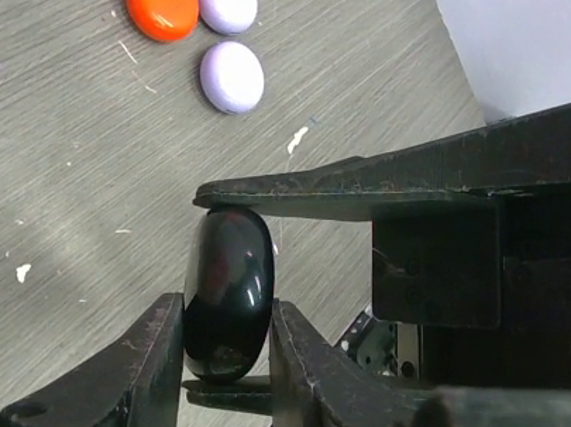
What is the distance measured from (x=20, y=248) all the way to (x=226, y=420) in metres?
0.175

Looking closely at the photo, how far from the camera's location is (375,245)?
0.665ft

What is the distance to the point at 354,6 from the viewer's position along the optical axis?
0.510 metres

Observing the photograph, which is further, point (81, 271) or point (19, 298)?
point (81, 271)

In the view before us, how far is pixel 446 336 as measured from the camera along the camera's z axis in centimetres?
18.7

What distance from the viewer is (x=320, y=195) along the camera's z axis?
0.151 meters

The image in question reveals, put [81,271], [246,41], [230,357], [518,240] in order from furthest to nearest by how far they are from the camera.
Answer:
[246,41] > [81,271] > [518,240] > [230,357]

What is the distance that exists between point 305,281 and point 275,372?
314 millimetres

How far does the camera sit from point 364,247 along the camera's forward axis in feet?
1.571

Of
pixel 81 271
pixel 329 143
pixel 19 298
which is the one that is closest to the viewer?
pixel 19 298

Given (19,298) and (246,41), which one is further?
(246,41)

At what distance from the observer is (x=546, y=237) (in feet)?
0.543

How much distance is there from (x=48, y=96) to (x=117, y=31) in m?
0.066

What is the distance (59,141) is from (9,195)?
0.142 feet

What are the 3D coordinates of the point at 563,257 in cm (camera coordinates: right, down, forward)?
(7.7, 1.2, 16.1)

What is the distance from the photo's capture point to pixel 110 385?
0.268ft

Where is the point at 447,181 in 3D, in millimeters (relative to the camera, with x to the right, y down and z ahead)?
(42, -8, 150)

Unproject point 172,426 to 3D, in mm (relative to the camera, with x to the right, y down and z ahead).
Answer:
(-24, 46, 115)

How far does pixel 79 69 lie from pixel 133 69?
0.036 metres

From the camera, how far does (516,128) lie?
148 mm

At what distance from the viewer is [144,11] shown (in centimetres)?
33.8

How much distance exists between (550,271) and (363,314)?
0.314 metres

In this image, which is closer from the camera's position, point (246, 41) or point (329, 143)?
point (246, 41)
